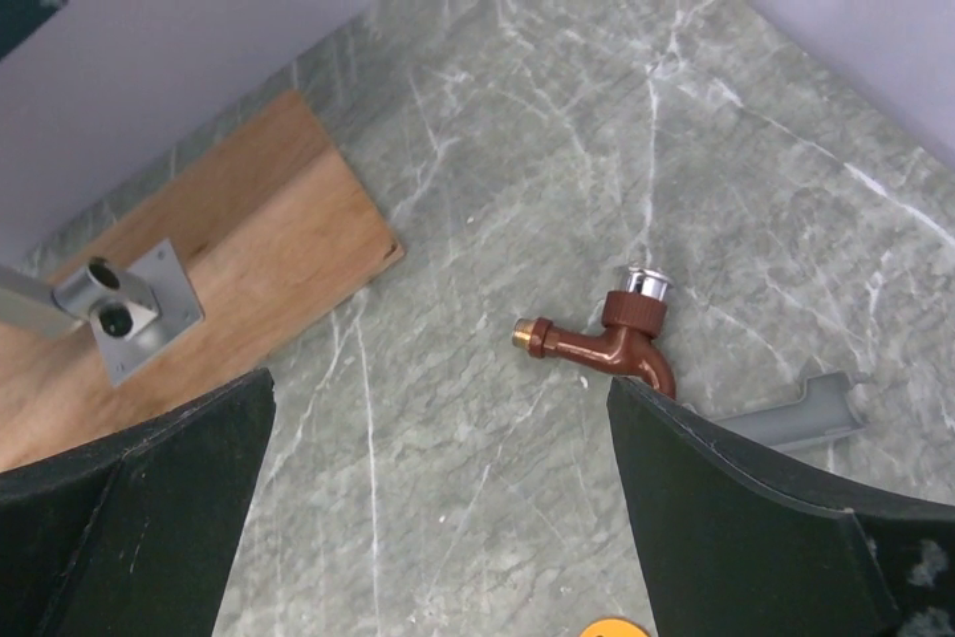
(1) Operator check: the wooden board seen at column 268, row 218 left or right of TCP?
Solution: left
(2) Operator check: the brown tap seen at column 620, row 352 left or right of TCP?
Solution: right
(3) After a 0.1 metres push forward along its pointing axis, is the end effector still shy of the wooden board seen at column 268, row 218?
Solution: yes
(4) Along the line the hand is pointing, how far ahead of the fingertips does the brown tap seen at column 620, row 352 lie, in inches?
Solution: 5.1 inches
